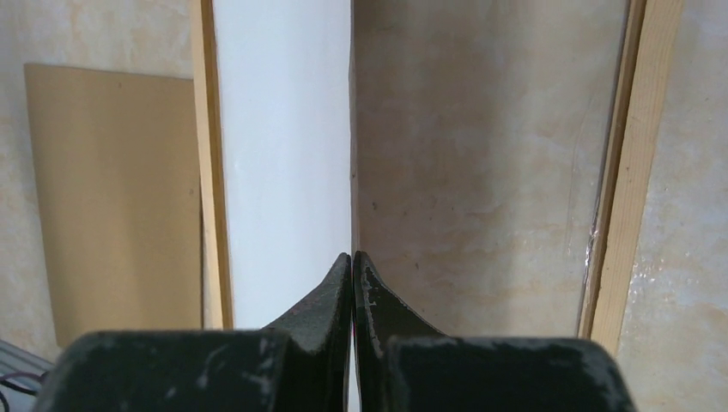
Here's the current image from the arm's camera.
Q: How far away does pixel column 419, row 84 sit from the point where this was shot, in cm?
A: 25.8 cm
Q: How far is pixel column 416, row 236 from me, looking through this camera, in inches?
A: 11.1 in
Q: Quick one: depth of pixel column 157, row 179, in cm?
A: 39.3 cm
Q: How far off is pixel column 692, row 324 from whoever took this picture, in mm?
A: 217 mm
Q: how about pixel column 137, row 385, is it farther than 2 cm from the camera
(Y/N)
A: Y
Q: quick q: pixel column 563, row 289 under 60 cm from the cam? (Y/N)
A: Y
